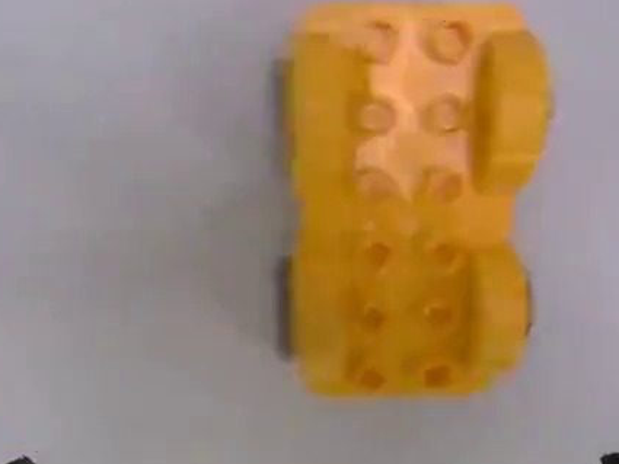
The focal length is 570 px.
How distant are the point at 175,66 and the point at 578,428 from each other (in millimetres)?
160

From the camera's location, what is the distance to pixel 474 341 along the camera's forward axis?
0.442 feet

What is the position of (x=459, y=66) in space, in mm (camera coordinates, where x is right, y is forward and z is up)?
(33, 129, 37)

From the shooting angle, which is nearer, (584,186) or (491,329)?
(491,329)

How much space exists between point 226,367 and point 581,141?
0.12 m

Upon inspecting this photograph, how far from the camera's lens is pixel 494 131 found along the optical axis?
12.4cm

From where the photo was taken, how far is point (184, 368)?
0.545 feet

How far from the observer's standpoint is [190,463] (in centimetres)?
17.3

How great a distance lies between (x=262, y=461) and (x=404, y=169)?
0.336ft

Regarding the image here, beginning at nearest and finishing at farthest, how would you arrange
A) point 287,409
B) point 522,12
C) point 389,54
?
point 389,54 < point 522,12 < point 287,409

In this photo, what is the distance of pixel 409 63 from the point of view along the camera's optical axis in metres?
0.13

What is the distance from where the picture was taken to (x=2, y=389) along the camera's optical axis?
166 millimetres

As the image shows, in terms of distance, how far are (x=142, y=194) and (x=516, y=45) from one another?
0.10 metres

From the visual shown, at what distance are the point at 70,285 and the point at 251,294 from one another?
0.05 metres

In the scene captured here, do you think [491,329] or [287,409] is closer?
[491,329]

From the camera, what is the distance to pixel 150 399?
0.17 meters

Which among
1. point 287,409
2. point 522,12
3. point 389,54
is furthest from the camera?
point 287,409

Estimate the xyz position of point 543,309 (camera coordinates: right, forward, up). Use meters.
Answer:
(0.069, 0.164, -0.023)

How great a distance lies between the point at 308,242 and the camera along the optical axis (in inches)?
5.32

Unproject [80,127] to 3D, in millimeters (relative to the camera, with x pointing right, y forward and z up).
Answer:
(-60, 151, 27)

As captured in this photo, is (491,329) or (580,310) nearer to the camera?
(491,329)

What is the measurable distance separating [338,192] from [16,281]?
9.6 centimetres

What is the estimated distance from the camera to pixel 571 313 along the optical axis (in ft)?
0.54
